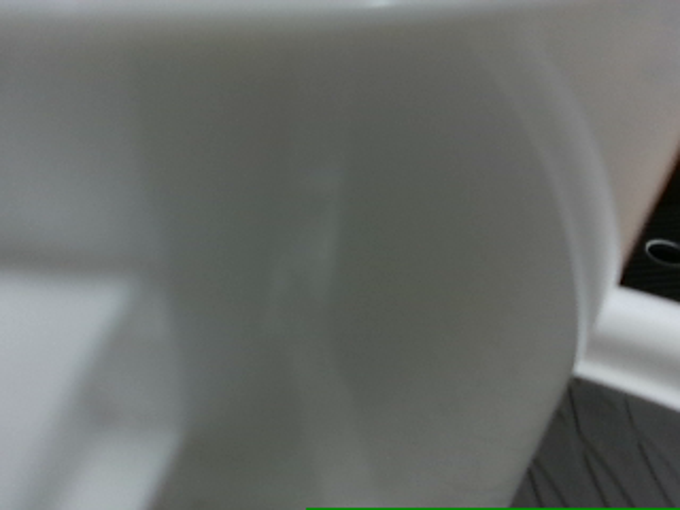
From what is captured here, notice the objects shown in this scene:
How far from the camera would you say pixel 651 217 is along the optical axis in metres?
0.441
